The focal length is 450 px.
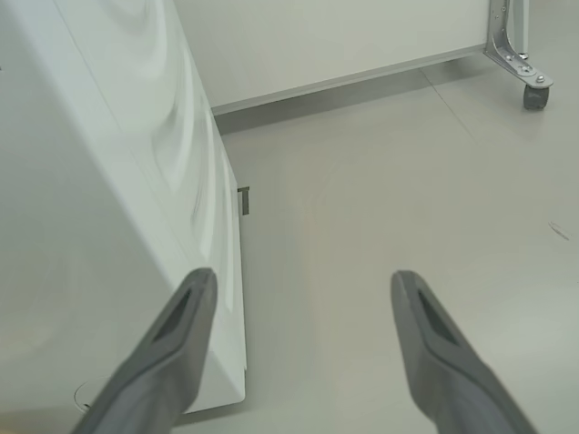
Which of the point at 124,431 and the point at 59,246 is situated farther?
the point at 59,246

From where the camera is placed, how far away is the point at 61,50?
0.848ft

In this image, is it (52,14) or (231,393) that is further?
(231,393)

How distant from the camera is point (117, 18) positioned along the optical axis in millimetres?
369

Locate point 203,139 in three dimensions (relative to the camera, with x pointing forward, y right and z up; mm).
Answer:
(620, -119, 105)

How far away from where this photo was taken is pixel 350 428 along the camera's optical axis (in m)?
0.48

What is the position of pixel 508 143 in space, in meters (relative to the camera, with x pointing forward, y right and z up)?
(0.830, 0.401, 0.134)

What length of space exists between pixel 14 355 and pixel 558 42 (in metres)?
1.27

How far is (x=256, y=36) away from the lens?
90.2 cm

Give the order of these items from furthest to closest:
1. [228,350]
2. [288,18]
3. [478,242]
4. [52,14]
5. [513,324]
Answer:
[288,18] → [478,242] → [513,324] → [228,350] → [52,14]

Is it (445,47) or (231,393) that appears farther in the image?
(445,47)

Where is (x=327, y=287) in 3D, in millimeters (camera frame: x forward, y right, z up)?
(650, 54, -105)

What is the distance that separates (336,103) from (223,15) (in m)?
0.33

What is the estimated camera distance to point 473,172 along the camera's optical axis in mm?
789

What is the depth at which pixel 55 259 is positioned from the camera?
1.056 ft

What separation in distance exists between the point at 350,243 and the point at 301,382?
0.25 metres

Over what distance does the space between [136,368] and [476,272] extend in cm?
61.8

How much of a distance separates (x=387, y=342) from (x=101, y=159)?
41.9 cm

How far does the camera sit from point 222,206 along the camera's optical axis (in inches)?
25.39

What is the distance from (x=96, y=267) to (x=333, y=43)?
75.9 cm

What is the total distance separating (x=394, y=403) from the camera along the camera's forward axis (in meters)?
0.50

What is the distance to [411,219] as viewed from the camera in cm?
72.8

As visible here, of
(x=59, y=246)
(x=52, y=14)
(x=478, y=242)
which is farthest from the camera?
(x=478, y=242)
